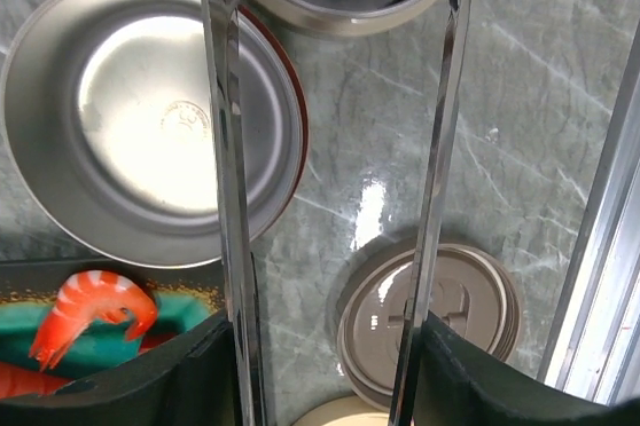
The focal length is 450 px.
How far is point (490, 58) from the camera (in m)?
0.239
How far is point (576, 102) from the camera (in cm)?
25.6
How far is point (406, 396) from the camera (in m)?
0.123
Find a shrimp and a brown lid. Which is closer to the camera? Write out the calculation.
Shrimp: pixel (93, 294), depth ~ 21.3 cm
Brown lid: pixel (473, 297), depth ~ 27.9 cm
Compare the depths: 21.3 < 27.9
Closer to the camera: shrimp
